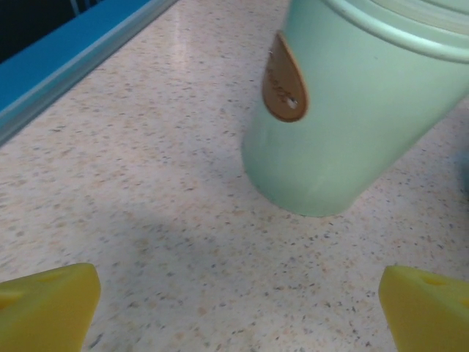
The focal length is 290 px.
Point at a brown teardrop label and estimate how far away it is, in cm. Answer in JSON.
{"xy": [285, 77], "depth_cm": 14.7}
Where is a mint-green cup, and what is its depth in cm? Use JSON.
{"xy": [352, 125], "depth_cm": 13.8}
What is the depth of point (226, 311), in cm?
16.7
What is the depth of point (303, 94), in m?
0.141
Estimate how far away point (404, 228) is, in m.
0.221
